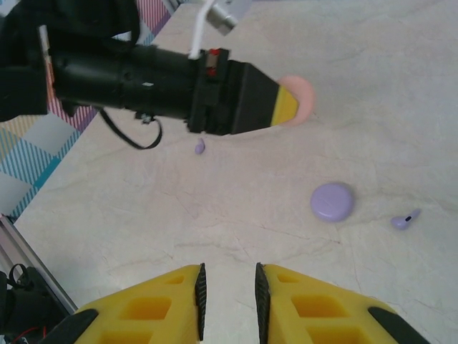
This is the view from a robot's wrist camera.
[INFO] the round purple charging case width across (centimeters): 5.0
